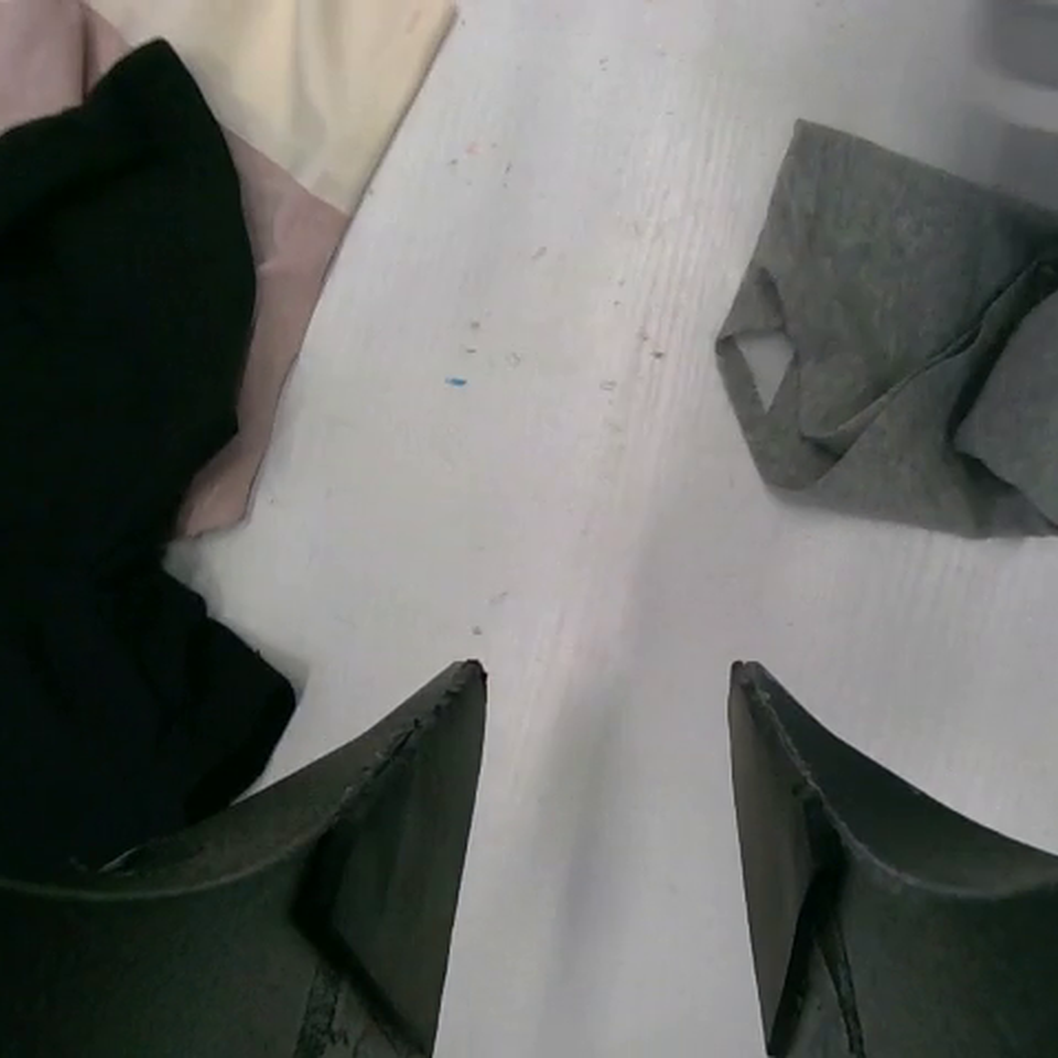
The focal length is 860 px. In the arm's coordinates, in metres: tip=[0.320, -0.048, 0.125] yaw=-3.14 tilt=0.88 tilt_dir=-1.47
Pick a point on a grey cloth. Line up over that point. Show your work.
Grey cloth: pixel (948, 395)
Where the gripper would land: (668, 627)
Gap right in the image: about 0.081 m
Gap up in the image: about 0.067 m
Image right, in the arm's axes = (cos(yaw), sin(yaw)) = (cos(-3.14), sin(-3.14)) = (-1.000, -0.002)
Image up, in the arm's axes = (-sin(yaw), cos(yaw)) = (0.002, -1.000)
Move = gap right * image right + gap up * image up = 0.081 * (-1.000, -0.002) + 0.067 * (0.002, -1.000) = (-0.081, -0.067) m
Target = tip + move = (0.320, -0.048) + (-0.081, -0.067) = (0.239, -0.115) m
Length of the move = sqrt((-0.081)^2 + (-0.067)^2) = 0.105 m
Lined up already (within 0.02 m)? 0.105 >= 0.02, so no
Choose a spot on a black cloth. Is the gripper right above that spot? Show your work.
Black cloth: pixel (106, 715)
Where the gripper would land: (668, 627)
Gap right in the image: about -0.171 m
Gap up in the image: about -0.029 m
Image right, in the arm's axes = (cos(yaw), sin(yaw)) = (cos(-3.14), sin(-3.14)) = (-1.000, -0.002)
Image up, in the arm's axes = (-sin(yaw), cos(yaw)) = (0.002, -1.000)
Move = gap right * image right + gap up * image up = -0.171 * (-1.000, -0.002) + (-0.029) * (0.002, -1.000) = (0.171, 0.029) m
Target = tip + move = (0.320, -0.048) + (0.171, 0.029) = (0.491, -0.019) m
Length of the move = sqrt(0.171^2 + 0.029^2) = 0.173 m
Lined up (within 0.02 m)? 0.173 >= 0.02, so no
